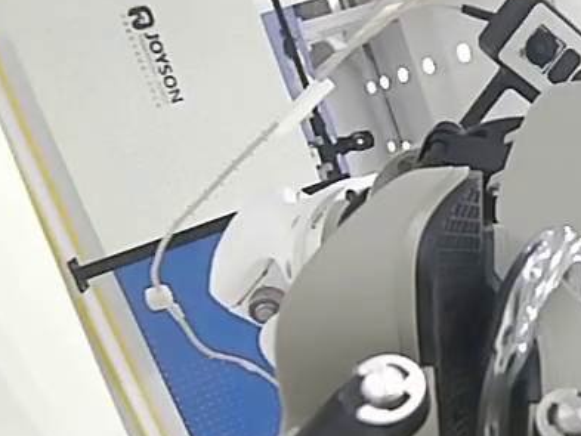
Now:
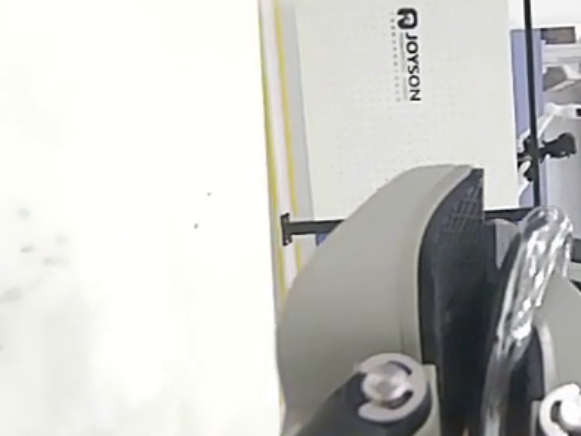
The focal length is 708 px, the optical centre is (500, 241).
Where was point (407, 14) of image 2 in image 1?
[139, 12]
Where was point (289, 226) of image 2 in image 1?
[80, 271]
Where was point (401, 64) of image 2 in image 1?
[150, 67]
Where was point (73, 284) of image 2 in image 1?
out of view
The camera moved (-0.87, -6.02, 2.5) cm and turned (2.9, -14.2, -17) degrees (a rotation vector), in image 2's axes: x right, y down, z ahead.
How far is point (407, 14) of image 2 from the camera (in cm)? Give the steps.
Same point in image 1: (139, 12)
Lens distortion: too large to triangulate
Depth ≈ 307.3 cm
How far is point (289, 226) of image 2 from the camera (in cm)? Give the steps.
Same point in image 1: (80, 271)
Lens distortion: too large to triangulate
Depth ≈ 327.2 cm
